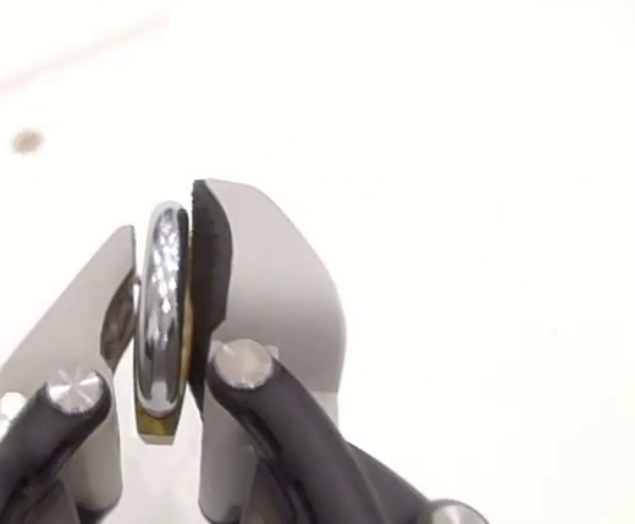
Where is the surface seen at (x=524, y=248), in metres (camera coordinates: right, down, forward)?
(0.078, -0.006, 0.251)

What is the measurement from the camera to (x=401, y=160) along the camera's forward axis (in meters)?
0.254

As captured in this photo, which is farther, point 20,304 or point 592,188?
point 592,188

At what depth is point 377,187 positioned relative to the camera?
244 mm

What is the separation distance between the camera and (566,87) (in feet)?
0.995

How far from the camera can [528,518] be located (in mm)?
204

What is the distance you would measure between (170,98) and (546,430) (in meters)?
0.184

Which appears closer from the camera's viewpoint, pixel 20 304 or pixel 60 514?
pixel 60 514

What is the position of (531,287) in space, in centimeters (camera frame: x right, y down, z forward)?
(7.8, 0.9, 24.4)

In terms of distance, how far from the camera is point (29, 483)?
0.070 m

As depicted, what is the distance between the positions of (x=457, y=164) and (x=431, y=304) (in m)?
0.068

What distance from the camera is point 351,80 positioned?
0.878 feet

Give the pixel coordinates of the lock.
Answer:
[160, 287]

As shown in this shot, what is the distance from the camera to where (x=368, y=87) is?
26.9 cm

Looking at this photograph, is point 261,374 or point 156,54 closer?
point 261,374

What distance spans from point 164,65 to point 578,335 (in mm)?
192

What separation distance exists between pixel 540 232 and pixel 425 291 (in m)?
0.060

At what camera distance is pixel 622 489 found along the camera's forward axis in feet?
0.715
